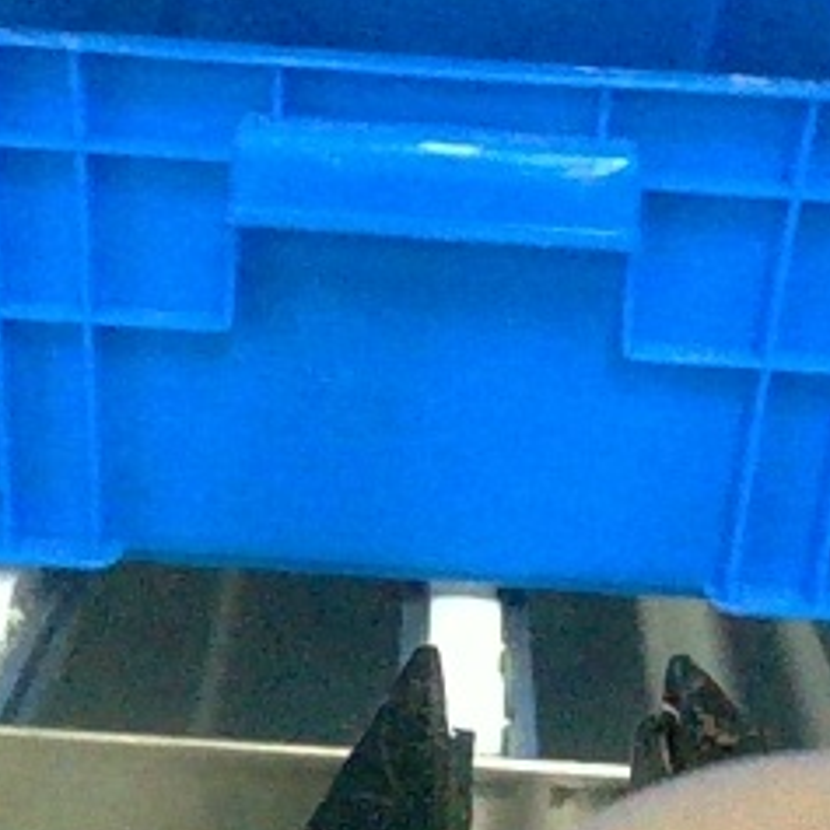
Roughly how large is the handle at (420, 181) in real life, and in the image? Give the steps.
True span ≈ 9.7 cm
Endpoints: (232, 169), (637, 197)
Apparent span = √((637 - 232)² + (197 - 169)²) = 406 px
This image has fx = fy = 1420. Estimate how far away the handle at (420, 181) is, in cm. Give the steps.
Depth = focal length · true span / apparent span = 1420 · 9.7 / 406 = 33.9 cm
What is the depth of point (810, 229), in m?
0.363
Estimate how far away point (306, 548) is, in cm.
41.2
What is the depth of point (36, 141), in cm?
35.4
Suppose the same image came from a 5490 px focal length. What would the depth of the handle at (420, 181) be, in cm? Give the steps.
Depth = focal length · true span / apparent span = 5490 · 9.7 / 406 = 131.2 cm
